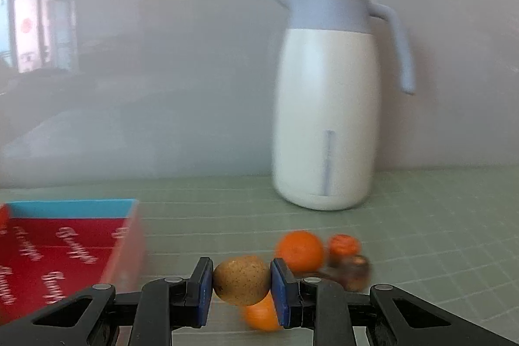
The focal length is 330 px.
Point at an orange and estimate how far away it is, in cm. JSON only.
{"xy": [302, 251], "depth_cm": 26.3}
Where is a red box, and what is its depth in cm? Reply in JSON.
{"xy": [32, 253], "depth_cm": 30.3}
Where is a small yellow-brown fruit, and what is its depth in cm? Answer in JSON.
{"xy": [241, 279], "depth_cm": 12.1}
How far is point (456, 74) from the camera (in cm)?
42.8
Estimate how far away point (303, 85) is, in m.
0.330
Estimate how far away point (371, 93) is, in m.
0.332
